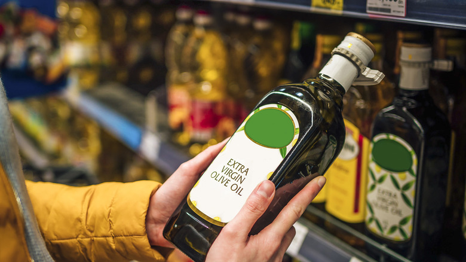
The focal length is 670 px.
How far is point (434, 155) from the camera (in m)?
0.83
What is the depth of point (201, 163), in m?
0.85
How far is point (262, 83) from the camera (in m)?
1.28
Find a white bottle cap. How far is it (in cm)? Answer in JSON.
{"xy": [352, 62], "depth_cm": 74.6}
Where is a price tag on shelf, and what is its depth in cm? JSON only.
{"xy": [297, 239], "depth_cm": 93.5}
